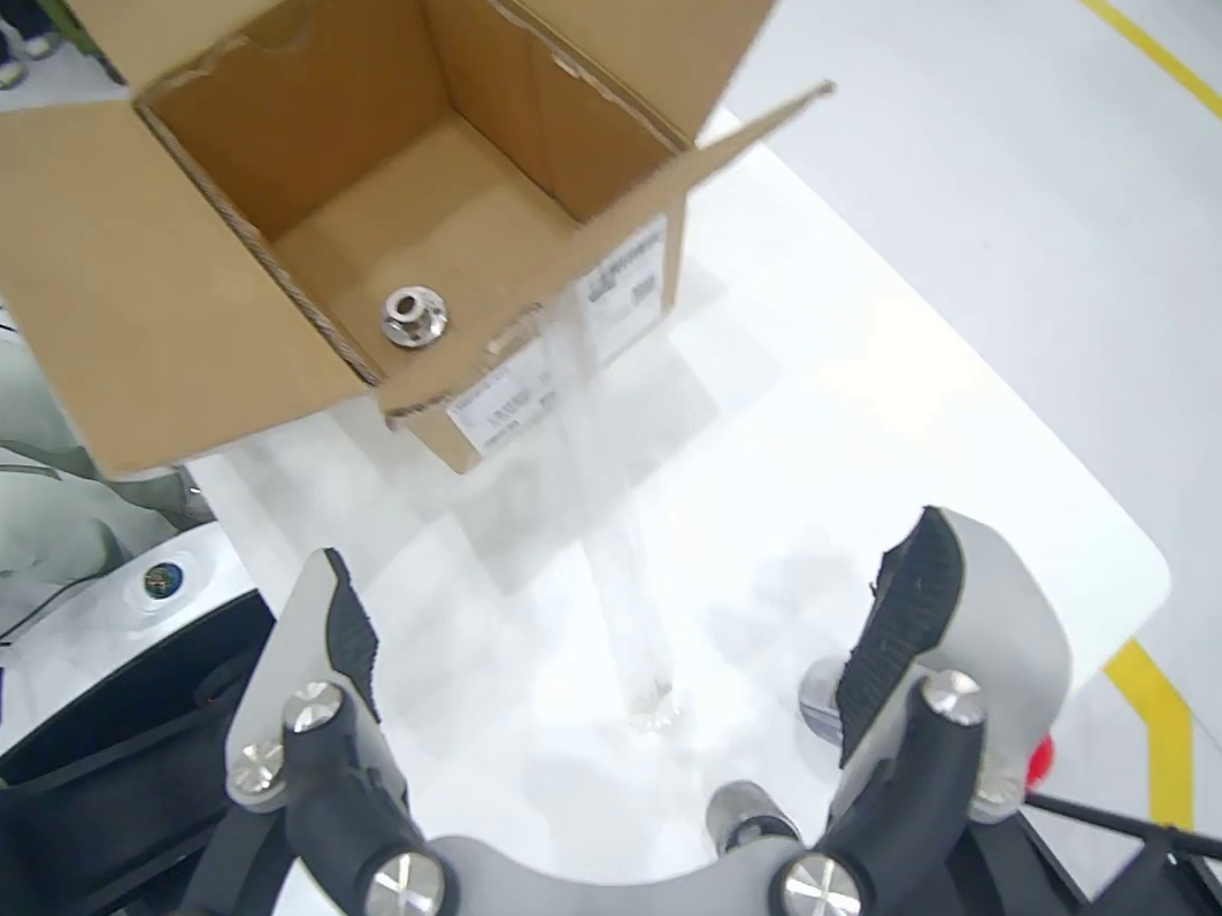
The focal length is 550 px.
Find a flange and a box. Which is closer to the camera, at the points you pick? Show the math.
Flange: pixel (415, 317), depth ~ 45.0 cm
Box: pixel (152, 281), depth ~ 27.6 cm
Comparison: 27.6 < 45.0
Answer: box
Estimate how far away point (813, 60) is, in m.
1.38
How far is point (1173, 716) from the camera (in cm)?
99.6
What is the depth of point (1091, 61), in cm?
138.9
